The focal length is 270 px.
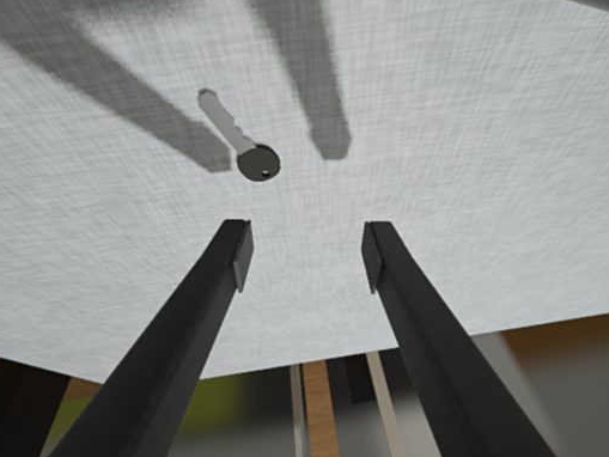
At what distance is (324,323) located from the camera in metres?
0.319

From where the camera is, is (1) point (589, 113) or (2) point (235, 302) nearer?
(1) point (589, 113)

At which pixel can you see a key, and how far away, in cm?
[243,146], 11.5 cm

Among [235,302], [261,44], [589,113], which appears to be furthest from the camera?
[235,302]

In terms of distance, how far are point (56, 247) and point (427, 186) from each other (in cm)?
21.6

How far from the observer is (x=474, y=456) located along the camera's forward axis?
0.050m

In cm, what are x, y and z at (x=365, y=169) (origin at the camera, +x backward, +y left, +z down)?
(-13.7, -3.2, -3.1)

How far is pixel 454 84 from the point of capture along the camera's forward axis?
10.5cm

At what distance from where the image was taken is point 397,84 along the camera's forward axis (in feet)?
0.336

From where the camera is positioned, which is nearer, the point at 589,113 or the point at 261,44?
the point at 261,44

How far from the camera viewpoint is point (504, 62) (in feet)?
0.327

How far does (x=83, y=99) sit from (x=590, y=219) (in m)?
0.324

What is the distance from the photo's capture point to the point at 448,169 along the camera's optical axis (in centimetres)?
14.3

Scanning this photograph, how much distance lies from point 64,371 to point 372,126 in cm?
43.7

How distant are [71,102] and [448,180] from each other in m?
0.177

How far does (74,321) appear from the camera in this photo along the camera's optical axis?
237 millimetres

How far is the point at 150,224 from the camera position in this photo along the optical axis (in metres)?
0.152

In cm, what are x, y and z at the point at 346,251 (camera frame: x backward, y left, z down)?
(-20.0, -3.2, 1.6)
